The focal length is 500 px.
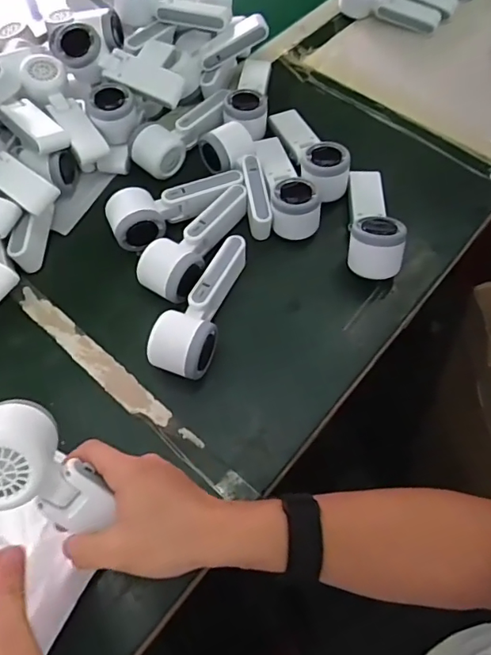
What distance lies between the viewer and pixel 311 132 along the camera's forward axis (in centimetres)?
64.3

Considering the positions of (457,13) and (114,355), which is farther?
(457,13)

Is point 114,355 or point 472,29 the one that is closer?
point 114,355

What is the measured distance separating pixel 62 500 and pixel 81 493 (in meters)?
0.014

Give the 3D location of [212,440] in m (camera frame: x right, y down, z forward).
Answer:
(-0.031, 0.106, 0.489)

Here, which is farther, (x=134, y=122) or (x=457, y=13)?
(x=457, y=13)

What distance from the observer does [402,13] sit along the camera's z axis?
76.3 cm

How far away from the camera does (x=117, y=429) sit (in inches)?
19.71

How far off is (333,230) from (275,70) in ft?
0.951

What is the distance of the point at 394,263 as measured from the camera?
0.548 metres

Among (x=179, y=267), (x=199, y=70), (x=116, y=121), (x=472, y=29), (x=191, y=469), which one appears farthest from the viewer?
(x=472, y=29)

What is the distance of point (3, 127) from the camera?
0.623 m

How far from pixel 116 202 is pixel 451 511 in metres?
0.452

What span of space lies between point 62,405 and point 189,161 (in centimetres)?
34.1

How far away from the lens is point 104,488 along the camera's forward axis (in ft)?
1.202

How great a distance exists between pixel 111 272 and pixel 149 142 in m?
0.188

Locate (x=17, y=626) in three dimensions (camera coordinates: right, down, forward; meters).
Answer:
(-0.144, 0.187, 0.335)

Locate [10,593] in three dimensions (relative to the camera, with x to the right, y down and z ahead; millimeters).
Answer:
(-152, 170, 341)

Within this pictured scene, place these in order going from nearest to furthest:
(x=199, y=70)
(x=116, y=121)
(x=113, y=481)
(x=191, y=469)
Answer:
(x=113, y=481), (x=191, y=469), (x=116, y=121), (x=199, y=70)

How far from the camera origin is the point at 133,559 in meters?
0.350

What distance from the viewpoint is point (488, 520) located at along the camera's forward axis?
375mm

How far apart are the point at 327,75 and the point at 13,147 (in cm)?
46.2

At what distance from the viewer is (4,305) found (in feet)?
1.819
